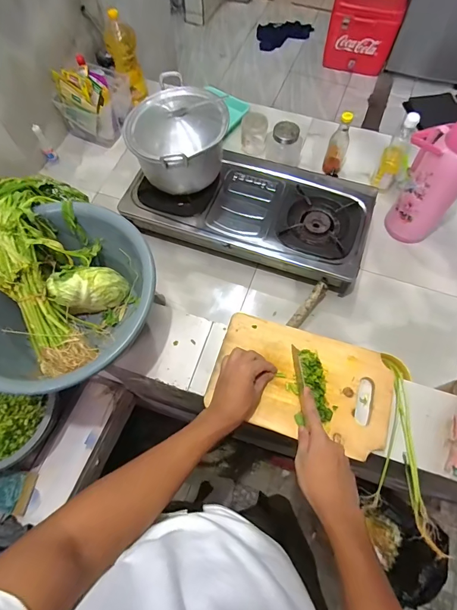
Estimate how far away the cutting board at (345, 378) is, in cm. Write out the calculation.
Endpoints: (217, 356), (391, 414)
True span ≈ 30.9 cm
Apparent span = √((391 - 217)² + (414 - 356)²) = 183 px
Focal length ≈ 350 px
Distance from the camera = focal length · true span / apparent span = 350 · 30.9 / 183 = 59.1 cm
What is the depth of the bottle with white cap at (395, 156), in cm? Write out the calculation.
Endpoints: (415, 112), (382, 190)
True span ≈ 25.7 cm
Apparent span = √((415 - 382)² + (190 - 112)²) = 85 px
Distance from the camera = focal length · true span / apparent span = 350 · 25.7 / 85 = 105.8 cm
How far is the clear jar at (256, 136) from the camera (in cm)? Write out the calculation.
Endpoints: (257, 112), (250, 155)
True span ≈ 15.1 cm
Apparent span = √((257 - 250)² + (155 - 112)²) = 44 px
Distance from the camera = focal length · true span / apparent span = 350 · 15.1 / 44 = 120.1 cm
